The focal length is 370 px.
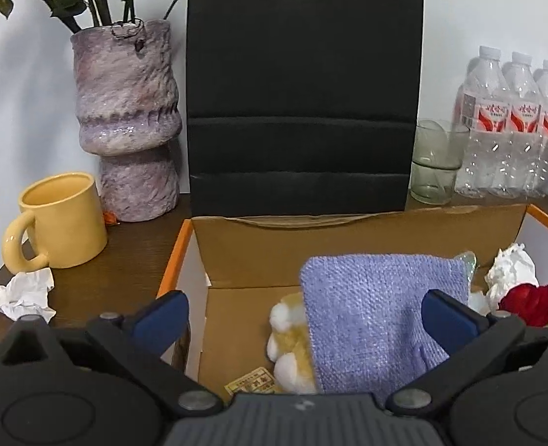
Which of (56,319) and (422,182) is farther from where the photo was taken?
(422,182)

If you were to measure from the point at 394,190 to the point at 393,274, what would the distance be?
0.865 feet

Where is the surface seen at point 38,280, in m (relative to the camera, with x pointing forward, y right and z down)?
(0.304, -0.232, 0.058)

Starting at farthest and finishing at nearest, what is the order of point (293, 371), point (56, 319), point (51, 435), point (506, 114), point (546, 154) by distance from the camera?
point (546, 154) → point (506, 114) → point (56, 319) → point (293, 371) → point (51, 435)

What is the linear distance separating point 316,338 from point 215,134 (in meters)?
0.277

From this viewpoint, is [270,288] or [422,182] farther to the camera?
[422,182]

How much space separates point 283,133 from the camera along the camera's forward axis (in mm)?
389

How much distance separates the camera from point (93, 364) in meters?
0.086

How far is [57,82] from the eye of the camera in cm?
46.4

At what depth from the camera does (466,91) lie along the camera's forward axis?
447mm

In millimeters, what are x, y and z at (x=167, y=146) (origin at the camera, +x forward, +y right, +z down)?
(450, -138, -96)

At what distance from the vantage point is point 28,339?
7.8cm

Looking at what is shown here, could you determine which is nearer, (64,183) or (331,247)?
(331,247)

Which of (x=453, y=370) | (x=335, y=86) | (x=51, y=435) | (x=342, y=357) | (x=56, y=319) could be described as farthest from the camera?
(x=335, y=86)

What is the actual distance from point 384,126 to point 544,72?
0.325 metres

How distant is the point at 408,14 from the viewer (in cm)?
32.0

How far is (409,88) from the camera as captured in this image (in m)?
0.357

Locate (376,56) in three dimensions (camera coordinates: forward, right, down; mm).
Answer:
(346, 105, -174)

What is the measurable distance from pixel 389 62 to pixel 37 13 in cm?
52.2

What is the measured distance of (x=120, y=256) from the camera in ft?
1.237

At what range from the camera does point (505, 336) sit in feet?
0.250

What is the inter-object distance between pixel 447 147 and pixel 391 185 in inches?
4.49

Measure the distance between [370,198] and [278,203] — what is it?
0.349 ft
